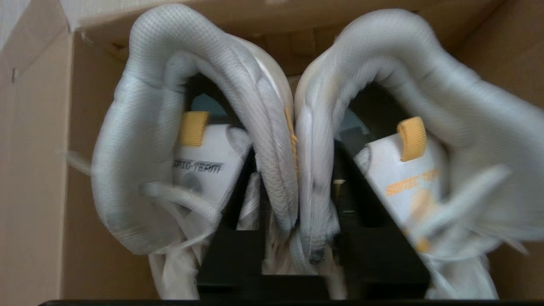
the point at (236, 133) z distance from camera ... 14.5 cm
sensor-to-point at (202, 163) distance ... 14.8 cm
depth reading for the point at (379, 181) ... 13.2 cm
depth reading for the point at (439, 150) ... 14.0 cm
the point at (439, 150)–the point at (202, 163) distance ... 12.5 cm
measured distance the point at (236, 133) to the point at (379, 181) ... 7.6 cm
